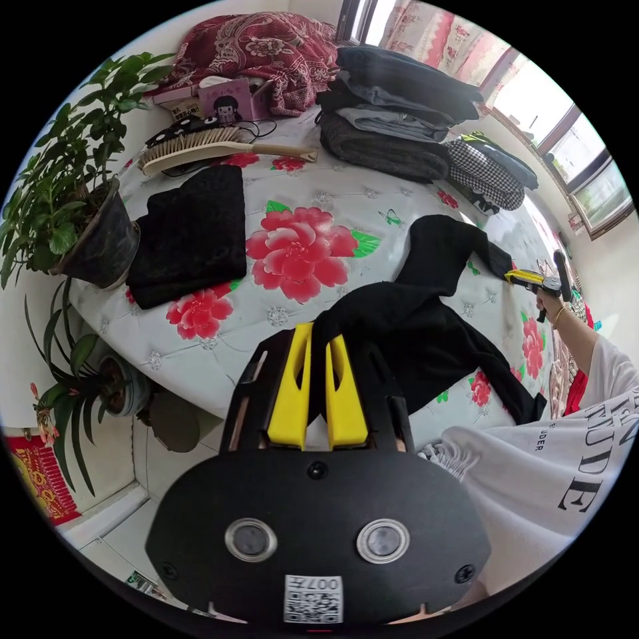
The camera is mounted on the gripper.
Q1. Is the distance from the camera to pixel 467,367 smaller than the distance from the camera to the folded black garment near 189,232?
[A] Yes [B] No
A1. [B]

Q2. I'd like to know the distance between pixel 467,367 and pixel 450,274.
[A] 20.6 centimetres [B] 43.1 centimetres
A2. [A]

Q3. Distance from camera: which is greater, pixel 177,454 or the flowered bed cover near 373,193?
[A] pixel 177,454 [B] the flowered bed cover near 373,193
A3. [A]

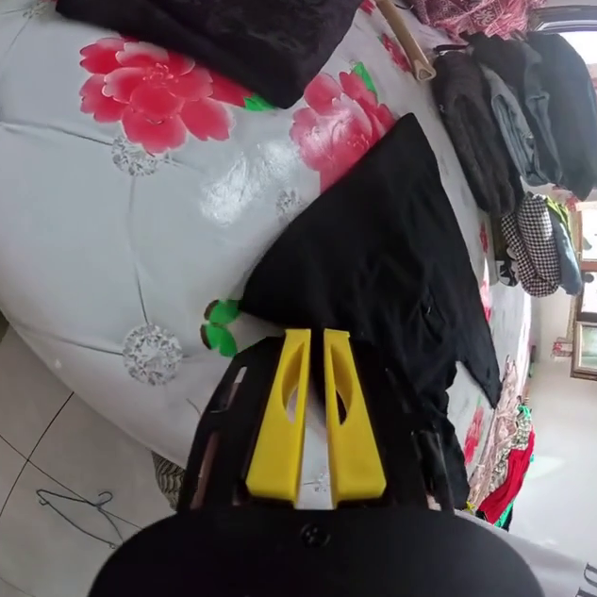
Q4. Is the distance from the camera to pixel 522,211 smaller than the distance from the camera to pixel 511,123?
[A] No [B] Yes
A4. [A]

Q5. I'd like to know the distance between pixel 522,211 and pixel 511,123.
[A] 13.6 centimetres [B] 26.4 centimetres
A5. [B]

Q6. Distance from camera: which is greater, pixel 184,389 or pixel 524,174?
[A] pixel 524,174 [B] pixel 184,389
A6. [A]

